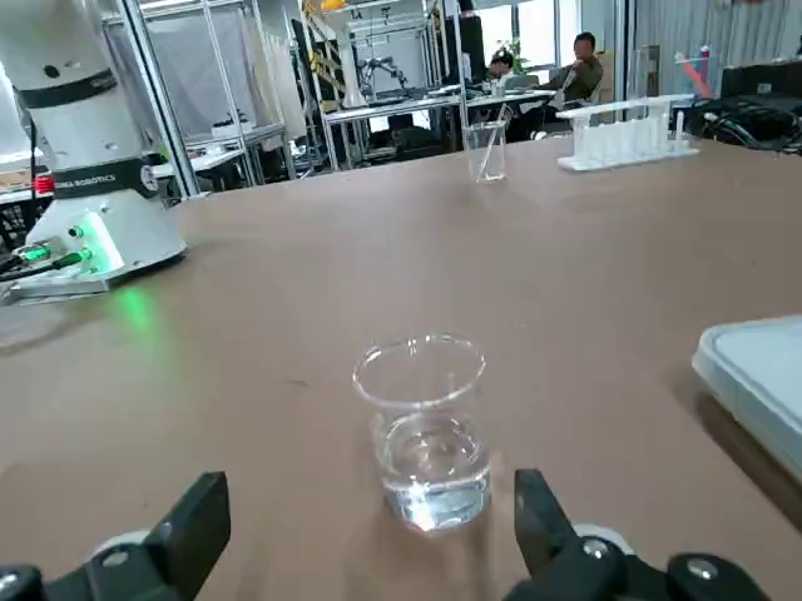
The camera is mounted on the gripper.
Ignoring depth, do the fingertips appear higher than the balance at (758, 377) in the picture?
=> no
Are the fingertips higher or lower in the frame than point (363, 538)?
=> higher
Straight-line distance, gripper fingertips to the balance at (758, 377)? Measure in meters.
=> 0.189
